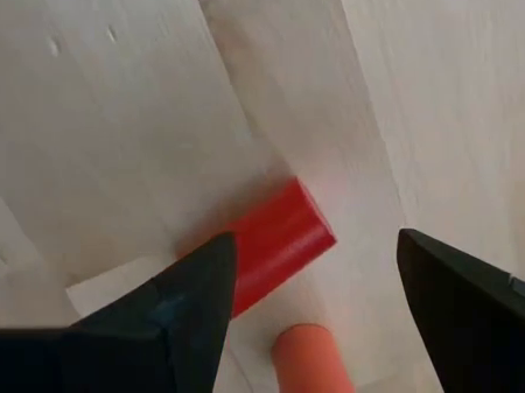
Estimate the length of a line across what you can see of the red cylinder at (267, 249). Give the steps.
True span: about 2.9 cm
Edges: (242, 216), (289, 279)
Span in pixels = sqrt((289 - 242)^2 + (279 - 216)^2) = 79 px
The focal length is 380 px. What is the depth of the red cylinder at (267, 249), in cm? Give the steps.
Depth = focal length * true span / span in pixels = 380 * 2.9 / 79 = 13.9 cm
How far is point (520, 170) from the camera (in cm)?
16.6
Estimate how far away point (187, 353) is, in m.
0.066
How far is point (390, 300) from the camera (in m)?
0.173
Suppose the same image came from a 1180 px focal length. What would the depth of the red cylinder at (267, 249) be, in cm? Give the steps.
Depth = focal length * true span / span in pixels = 1180 * 2.9 / 79 = 43.3 cm
